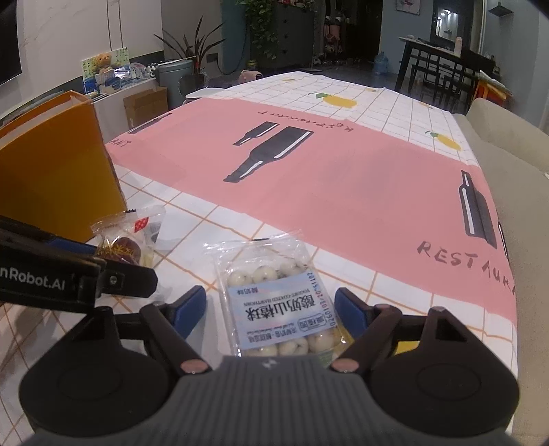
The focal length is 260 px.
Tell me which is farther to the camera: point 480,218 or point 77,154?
point 480,218

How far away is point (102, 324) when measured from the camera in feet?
0.231

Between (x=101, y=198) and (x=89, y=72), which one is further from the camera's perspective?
(x=89, y=72)

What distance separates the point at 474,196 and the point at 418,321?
273 millimetres

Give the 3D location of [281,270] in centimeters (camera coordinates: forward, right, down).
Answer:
(15.2, 0.5, 2.3)

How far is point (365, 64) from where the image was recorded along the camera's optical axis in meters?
4.129

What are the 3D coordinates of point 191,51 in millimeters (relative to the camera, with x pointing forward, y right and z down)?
(1675, -668, -1495)

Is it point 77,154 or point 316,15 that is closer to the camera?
point 77,154

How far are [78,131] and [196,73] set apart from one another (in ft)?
5.819

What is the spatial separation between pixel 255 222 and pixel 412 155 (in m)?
0.255

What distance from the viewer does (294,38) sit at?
2603 millimetres

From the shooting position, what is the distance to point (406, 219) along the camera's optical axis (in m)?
0.214

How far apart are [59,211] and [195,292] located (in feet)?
0.493

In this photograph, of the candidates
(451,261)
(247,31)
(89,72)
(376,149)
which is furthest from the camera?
(247,31)

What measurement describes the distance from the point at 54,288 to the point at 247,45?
3181mm

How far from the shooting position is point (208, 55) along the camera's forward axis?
6.614 ft

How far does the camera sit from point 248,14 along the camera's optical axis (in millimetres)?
2034

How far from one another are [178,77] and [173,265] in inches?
64.87

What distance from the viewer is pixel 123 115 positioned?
133.6cm

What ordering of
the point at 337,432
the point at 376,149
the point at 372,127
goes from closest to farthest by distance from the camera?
the point at 337,432, the point at 376,149, the point at 372,127

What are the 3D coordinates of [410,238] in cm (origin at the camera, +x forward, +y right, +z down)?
(19.7, 11.7, 0.6)

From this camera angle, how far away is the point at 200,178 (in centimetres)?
25.9

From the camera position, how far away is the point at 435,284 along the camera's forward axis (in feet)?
0.531
